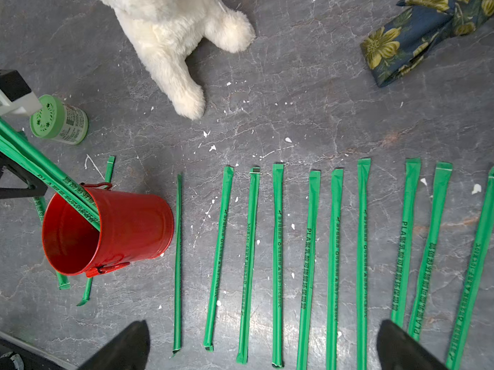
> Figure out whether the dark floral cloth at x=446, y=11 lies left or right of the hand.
right
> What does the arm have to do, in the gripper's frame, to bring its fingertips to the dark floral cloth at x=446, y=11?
right 17.4 centimeters, up 13.7 centimeters, forward 22.2 centimeters
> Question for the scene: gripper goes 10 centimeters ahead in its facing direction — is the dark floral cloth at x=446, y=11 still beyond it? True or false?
true
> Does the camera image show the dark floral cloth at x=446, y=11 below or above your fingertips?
above
